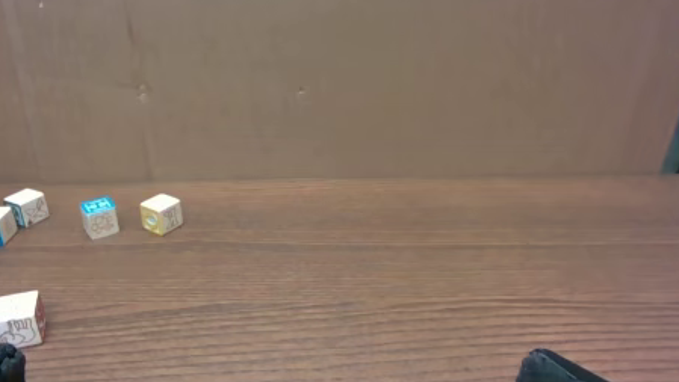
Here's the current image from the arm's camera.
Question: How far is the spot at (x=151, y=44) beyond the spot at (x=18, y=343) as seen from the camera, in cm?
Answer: 21.9

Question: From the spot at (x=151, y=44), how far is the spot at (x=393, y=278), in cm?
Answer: 37.9

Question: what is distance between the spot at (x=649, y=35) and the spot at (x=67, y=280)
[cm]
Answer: 68.3

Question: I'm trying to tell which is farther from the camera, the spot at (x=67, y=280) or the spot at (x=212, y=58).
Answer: spot at (x=212, y=58)

